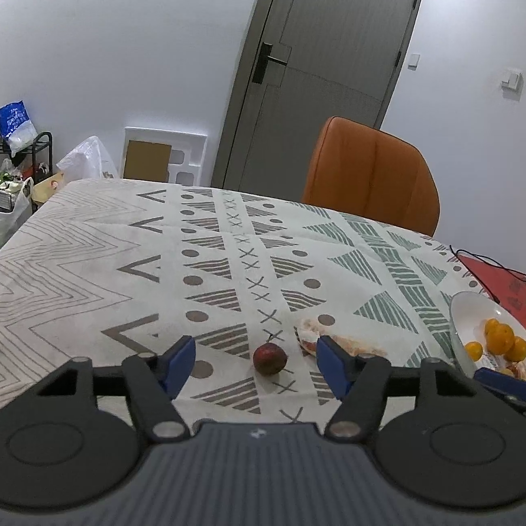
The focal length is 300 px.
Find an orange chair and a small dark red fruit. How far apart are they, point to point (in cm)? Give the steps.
Orange chair: at (372, 178), depth ~ 74.0 cm
Small dark red fruit: at (269, 359), depth ~ 20.1 cm
Difference across the image ~ 42.7 cm
Depth difference = 74.0 - 20.1 = 53.9 cm
Distance = sqrt(difference across the image**2 + depth difference**2) = sqrt(42.7**2 + 53.9**2) = 68.8 cm
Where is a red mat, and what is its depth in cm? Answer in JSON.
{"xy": [503, 278], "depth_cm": 53.2}
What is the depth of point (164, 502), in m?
0.038
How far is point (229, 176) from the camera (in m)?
1.585
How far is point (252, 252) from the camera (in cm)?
32.0
